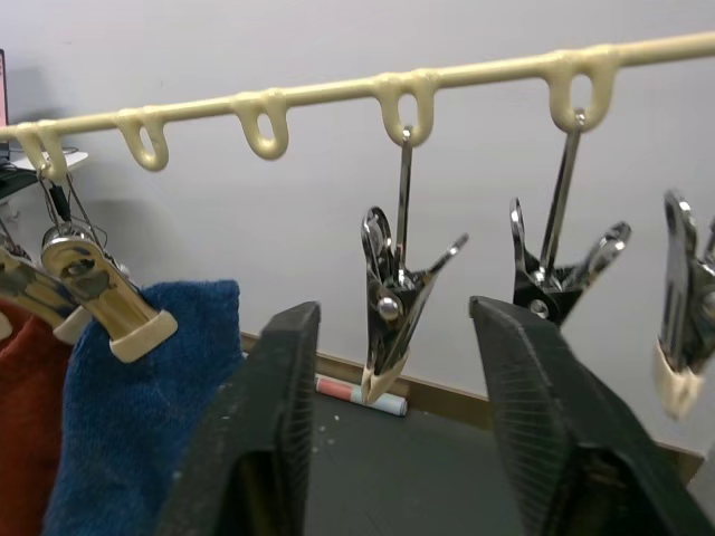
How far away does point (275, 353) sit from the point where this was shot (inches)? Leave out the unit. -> 3.0
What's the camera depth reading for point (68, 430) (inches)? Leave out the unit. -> 5.8
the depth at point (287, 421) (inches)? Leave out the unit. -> 2.6
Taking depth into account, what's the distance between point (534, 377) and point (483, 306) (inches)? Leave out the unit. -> 1.3
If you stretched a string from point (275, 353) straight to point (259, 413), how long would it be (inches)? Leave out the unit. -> 0.6
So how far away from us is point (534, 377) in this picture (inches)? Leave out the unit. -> 2.8
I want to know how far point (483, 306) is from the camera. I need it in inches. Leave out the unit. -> 4.0
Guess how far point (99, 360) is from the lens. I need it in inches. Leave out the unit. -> 5.9
